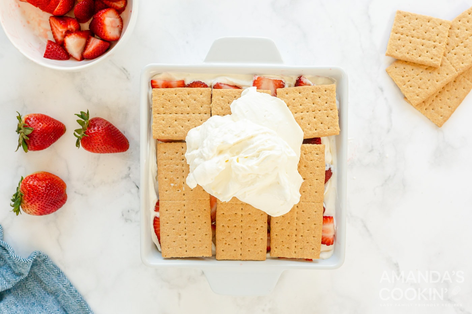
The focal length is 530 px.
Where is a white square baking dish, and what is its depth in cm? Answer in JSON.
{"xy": [230, 269], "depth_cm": 55.6}
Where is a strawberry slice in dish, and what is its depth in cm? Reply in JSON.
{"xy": [167, 84], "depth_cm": 54.8}
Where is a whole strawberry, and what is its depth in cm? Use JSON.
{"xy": [39, 194], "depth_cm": 57.7}
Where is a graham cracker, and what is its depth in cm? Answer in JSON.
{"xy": [418, 38], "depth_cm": 59.9}
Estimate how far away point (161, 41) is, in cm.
60.1
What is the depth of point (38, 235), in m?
0.611
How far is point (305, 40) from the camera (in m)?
0.606
